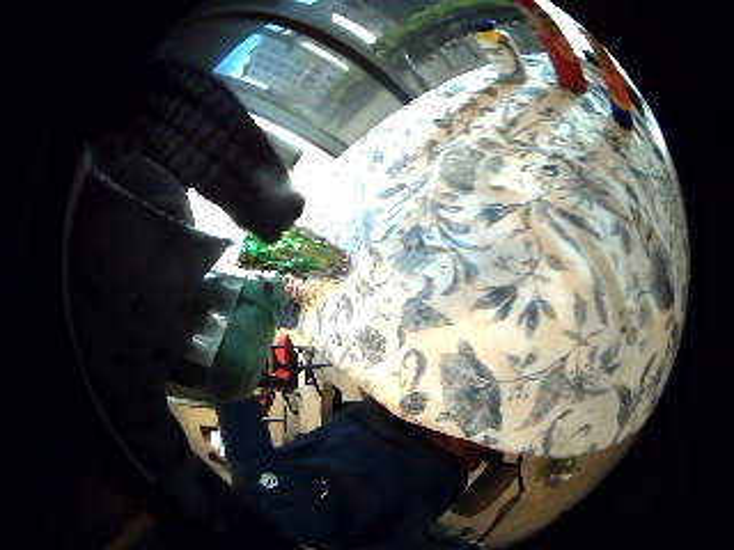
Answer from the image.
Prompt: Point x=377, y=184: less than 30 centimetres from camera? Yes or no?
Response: No

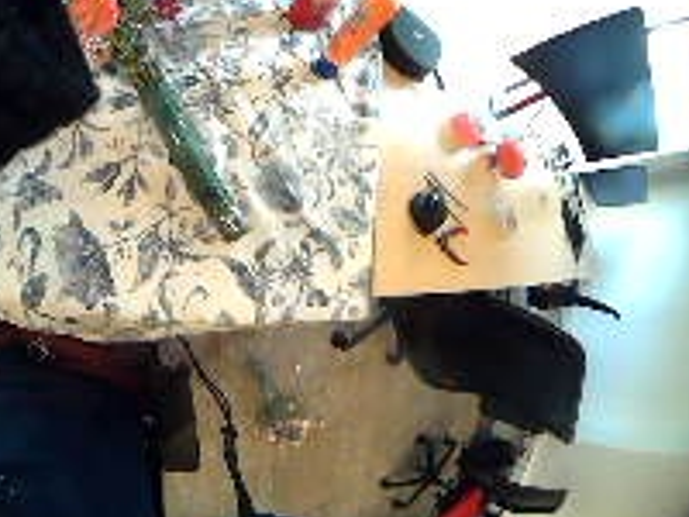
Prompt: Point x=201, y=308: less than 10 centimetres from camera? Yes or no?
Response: No

